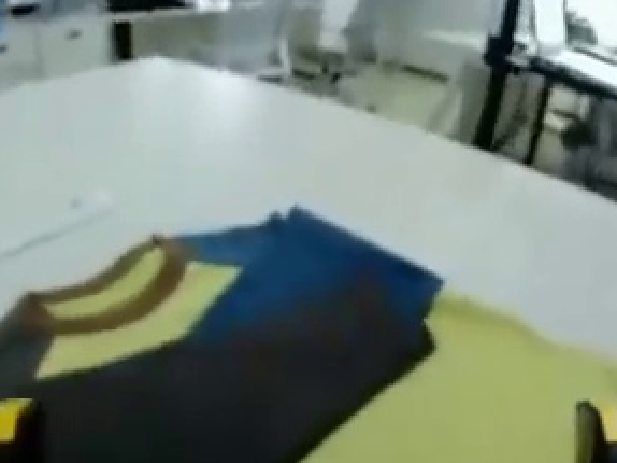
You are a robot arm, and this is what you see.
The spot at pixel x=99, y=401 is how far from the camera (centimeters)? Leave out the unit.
22.1
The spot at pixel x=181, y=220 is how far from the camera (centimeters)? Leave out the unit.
39.7
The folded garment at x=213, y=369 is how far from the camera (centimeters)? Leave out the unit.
25.3
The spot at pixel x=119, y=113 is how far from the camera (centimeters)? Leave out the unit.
64.4
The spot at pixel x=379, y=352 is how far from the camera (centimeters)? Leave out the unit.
27.7
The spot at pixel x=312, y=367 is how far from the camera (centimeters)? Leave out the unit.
26.3
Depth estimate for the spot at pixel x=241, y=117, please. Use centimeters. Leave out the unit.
65.4
